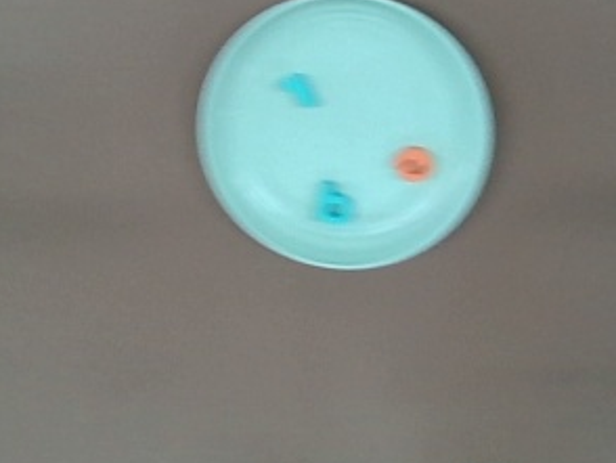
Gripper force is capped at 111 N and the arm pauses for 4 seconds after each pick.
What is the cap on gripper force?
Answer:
111 N
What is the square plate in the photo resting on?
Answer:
The plate is round; it's on a plain brownish-grey surface.
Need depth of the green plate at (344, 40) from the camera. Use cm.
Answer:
54.9
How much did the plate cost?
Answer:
I can't tell the plate's price from a photo.
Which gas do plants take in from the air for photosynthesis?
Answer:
Carbon dioxide
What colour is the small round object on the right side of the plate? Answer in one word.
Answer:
Orange
